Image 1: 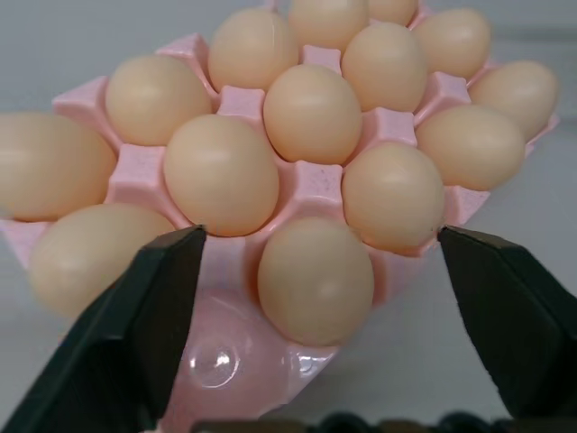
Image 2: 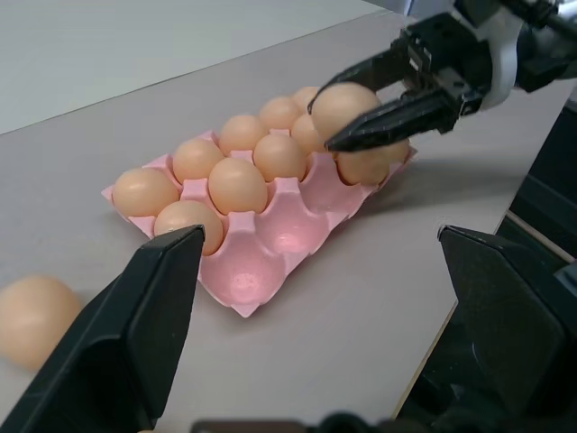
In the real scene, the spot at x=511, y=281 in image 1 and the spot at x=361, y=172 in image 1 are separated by 6.1 centimetres, point to point.
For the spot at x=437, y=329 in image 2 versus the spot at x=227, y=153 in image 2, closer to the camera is the spot at x=437, y=329 in image 2.
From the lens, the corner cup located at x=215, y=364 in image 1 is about 10.6 centimetres away.
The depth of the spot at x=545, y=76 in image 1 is 16.3 centimetres.
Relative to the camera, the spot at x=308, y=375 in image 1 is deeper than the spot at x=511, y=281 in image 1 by 3.6 centimetres.
